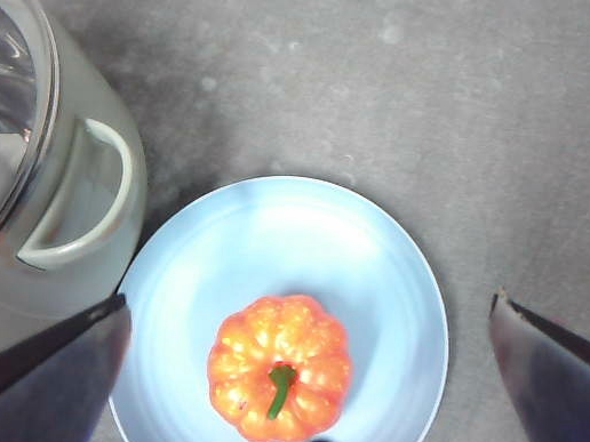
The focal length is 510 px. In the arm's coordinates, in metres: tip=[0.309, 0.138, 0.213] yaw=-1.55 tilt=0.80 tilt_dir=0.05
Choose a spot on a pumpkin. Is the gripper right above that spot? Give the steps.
Pumpkin: pixel (280, 367)
Going straight down, the gripper lands at: (316, 376)
Error right in the picture: about -0.018 m
Error up in the picture: about 0.003 m
Picture right, in the arm's axes = (cos(yaw), sin(yaw)) = (cos(-1.55), sin(-1.55)) = (0.021, -1.000)
Picture up, in the arm's axes = (-sin(yaw), cos(yaw)) = (1.000, 0.021)
Move = error right * picture right + error up * picture up = -0.018 * (0.021, -1.000) + 0.003 * (1.000, 0.021) = (0.003, 0.018) m
New position = tip + move = (0.309, 0.138) + (0.003, 0.018) = (0.312, 0.156) m
Distance to move = sqrt(0.003^2 + 0.018^2) = 0.018 m
Lined up (within 0.02 m)? 0.018 < 0.02, so yes
